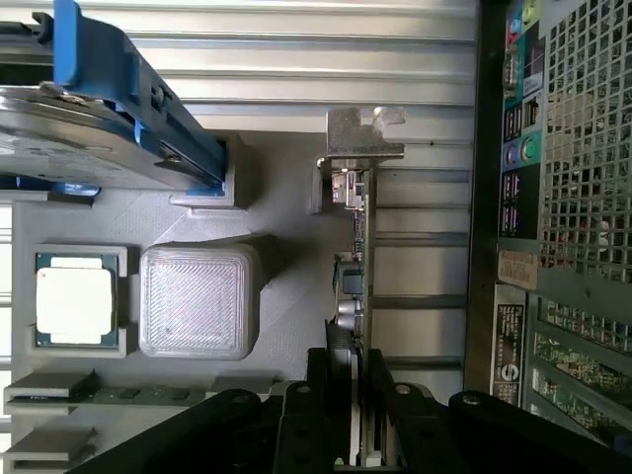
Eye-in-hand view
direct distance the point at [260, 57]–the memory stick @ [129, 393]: 21.4 cm
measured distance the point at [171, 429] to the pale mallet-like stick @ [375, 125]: Not in view
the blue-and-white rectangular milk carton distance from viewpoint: Blue-and-white rectangular milk carton not found
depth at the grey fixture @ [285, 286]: 23.7 cm
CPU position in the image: [74, 302]
